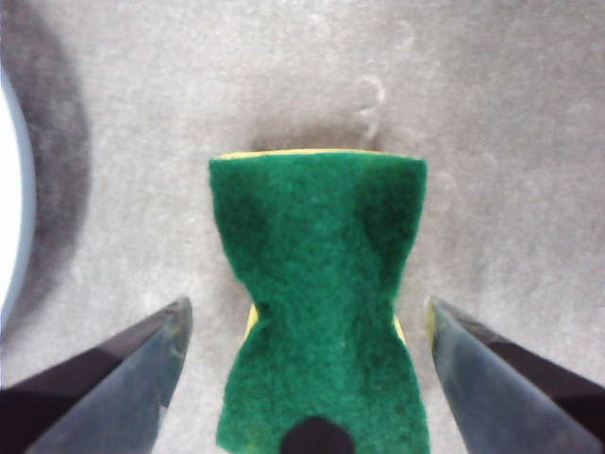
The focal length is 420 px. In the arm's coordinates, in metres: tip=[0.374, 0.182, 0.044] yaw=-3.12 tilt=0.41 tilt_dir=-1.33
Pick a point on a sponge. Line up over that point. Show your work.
Sponge: pixel (318, 224)
Spot straight below the gripper: (309, 308)
Error right in the image: about 0.003 m
Error up in the image: about 0.026 m
Image right, in the arm's axes = (cos(yaw), sin(yaw)) = (cos(-3.12), sin(-3.12)) = (-1.000, -0.022)
Image up, in the arm's axes = (-sin(yaw), cos(yaw)) = (0.022, -1.000)
Move = error right * image right + error up * image up = 0.003 * (-1.000, -0.022) + 0.026 * (0.022, -1.000) = (-0.002, -0.026) m
New position = tip + move = (0.374, 0.182) + (-0.002, -0.026) = (0.372, 0.156) m
Distance to move = sqrt((-0.002)^2 + (-0.026)^2) = 0.026 m
Already lined up (within 0.02 m)? 0.026 >= 0.02, so no
